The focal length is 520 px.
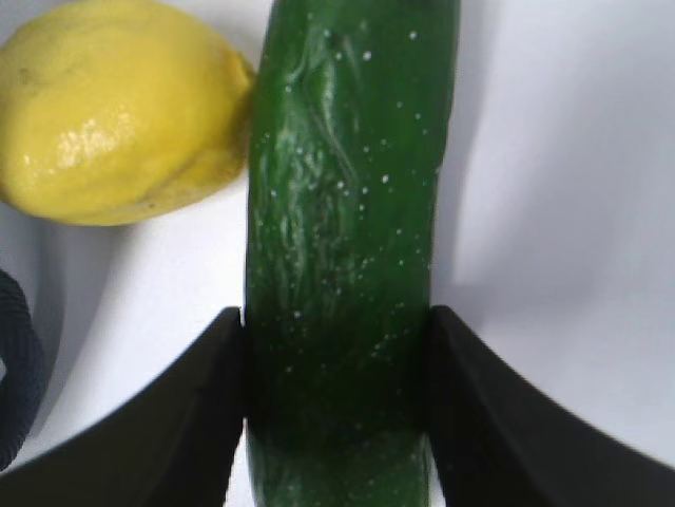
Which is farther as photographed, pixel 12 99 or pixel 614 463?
pixel 12 99

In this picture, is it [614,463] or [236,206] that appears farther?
[236,206]

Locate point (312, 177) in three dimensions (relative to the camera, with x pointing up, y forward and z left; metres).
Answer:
(0.011, 0.097, 0.005)

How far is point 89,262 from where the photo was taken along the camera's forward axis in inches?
6.72

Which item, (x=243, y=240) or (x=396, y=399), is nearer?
(x=396, y=399)

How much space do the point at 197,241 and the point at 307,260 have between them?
2.78 inches

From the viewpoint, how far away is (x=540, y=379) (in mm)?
143

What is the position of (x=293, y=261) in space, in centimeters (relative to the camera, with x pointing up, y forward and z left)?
(-0.5, 10.1, 0.9)

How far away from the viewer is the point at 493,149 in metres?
0.133

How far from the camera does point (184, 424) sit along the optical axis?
0.074 meters

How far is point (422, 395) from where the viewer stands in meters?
0.114

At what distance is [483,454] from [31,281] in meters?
0.162

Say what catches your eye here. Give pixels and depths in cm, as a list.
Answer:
- cucumber (343, 211): 9.8 cm
- lemon (117, 111): 11.1 cm

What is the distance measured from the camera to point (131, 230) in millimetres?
164

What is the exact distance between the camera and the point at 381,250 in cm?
10.1

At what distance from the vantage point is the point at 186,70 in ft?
0.372

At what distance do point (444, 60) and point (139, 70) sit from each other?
6.4cm

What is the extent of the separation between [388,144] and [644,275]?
80 mm
